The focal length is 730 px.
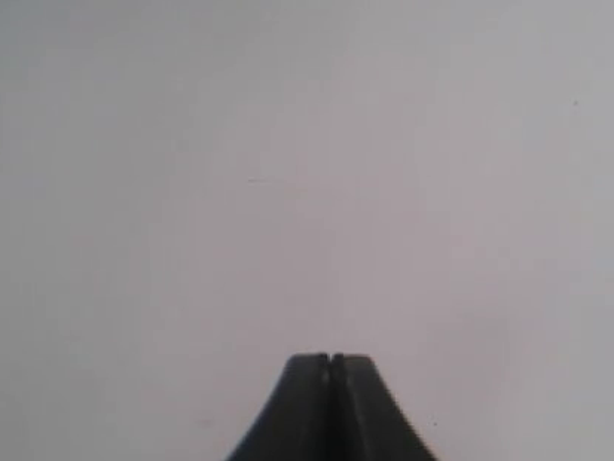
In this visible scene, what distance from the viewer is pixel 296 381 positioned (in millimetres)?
104

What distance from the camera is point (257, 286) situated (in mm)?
668

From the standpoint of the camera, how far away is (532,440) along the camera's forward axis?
768mm

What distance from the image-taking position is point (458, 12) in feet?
2.196

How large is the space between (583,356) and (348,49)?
1.322 ft

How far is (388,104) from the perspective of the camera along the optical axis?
668mm

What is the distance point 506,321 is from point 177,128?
376 mm

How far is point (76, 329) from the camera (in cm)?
63.5

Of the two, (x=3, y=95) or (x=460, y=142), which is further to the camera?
(x=460, y=142)

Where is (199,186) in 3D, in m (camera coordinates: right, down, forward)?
(-0.093, -0.038, 0.640)

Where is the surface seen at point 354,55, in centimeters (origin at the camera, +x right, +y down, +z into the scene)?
(4.3, -15.7, 65.4)

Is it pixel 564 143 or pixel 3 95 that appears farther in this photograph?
pixel 564 143

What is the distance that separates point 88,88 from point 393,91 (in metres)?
0.266

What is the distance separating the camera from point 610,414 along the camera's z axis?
0.784m

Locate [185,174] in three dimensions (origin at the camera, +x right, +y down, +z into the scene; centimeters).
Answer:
(-10.5, -4.8, 63.6)

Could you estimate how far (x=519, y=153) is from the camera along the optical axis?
27.88 inches

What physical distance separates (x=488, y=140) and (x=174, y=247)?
12.29 inches

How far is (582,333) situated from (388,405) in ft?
2.364

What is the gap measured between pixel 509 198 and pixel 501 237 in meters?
0.039

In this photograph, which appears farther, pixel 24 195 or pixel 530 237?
pixel 530 237

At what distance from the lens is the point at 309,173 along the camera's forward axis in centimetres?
66.2
